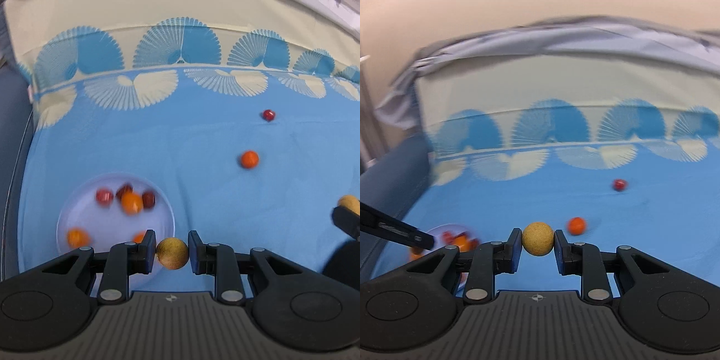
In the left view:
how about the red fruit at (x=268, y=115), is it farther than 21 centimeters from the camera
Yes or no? yes
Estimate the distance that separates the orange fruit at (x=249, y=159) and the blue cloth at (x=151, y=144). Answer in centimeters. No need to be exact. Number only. 21
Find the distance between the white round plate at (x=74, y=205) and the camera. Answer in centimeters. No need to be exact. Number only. 33
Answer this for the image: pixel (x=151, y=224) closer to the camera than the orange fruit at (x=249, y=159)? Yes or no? yes
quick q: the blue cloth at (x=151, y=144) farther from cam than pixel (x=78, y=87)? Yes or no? no
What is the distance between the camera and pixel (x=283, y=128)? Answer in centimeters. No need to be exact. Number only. 48
